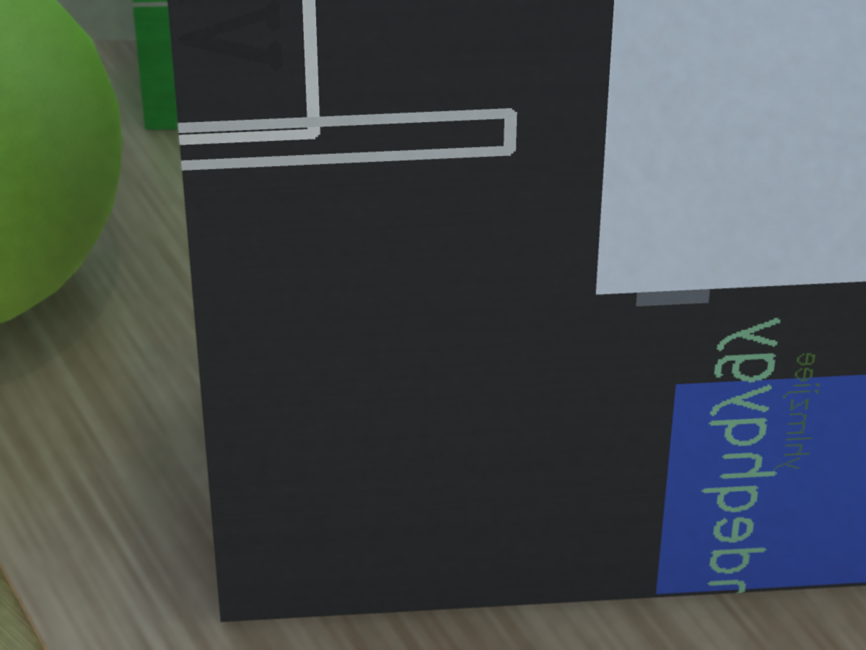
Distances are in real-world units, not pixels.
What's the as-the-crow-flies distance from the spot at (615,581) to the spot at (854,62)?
approx. 4.6 in
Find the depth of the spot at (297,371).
approx. 15.6 in
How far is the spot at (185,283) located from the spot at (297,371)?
approx. 4.6 in
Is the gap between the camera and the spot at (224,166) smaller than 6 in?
no
